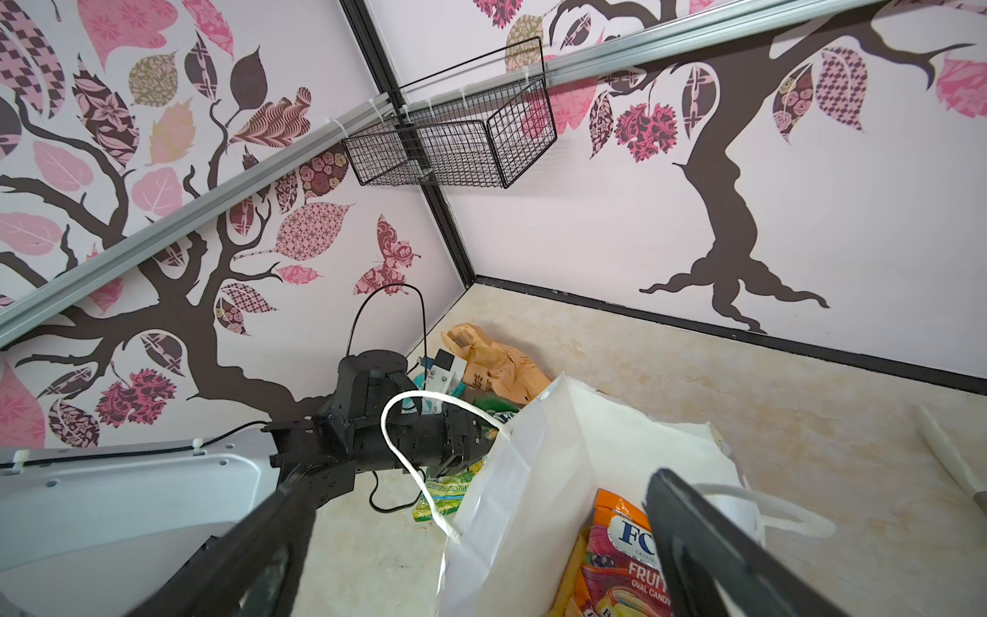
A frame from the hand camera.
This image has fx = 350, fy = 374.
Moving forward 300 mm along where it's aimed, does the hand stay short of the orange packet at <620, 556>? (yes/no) no
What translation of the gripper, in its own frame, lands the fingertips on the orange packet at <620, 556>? right 15.1 cm / down 30.8 cm / forward 14.5 cm
